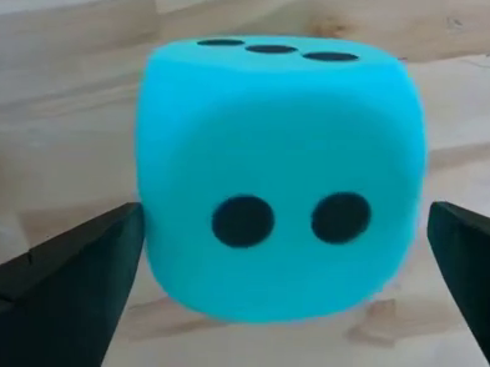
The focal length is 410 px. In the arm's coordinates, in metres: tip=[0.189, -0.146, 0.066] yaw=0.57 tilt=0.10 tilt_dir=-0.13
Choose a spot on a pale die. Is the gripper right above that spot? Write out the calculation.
Pale die: at (279, 169)
Spot straight below the gripper: (289, 216)
Offset right in the picture ~ -0.004 m
Offset up in the picture ~ 0.018 m
Picture right, in the arm's axes = (cos(yaw), sin(yaw)) = (cos(0.57), sin(0.57)) = (0.842, 0.540)
Picture up, in the arm's axes = (-sin(yaw), cos(yaw)) = (-0.540, 0.842)
Move = offset right * picture right + offset up * picture up = -0.004 * (0.842, 0.540) + 0.018 * (-0.540, 0.842) = (-0.013, 0.013) m
Target = tip + move = (0.189, -0.146) + (-0.013, 0.013) = (0.176, -0.133) m
Distance to move = sqrt((-0.013)**2 + 0.013**2) = 0.018 m
Lined up (within 0.02 m)? 0.018 < 0.02, so yes
